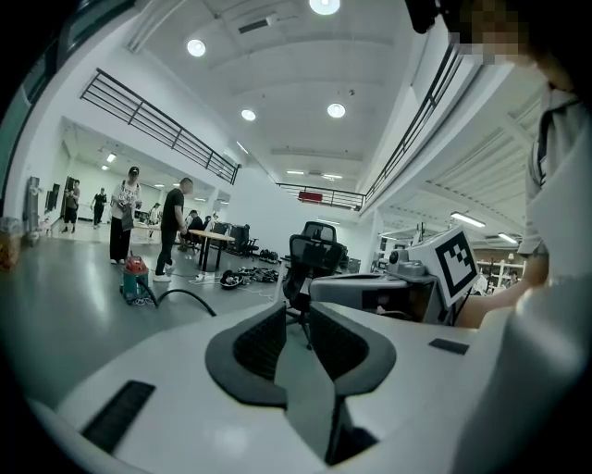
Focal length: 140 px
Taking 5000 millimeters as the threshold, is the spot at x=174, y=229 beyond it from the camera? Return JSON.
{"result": false}
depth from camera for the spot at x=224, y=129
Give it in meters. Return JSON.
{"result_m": 4.880}
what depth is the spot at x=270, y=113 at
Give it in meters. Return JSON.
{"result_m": 4.970}
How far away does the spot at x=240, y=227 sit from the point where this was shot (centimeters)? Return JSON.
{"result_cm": 481.6}
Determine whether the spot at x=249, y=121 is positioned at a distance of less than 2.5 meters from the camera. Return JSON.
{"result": false}
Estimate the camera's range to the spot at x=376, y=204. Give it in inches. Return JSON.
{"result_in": 150.5}
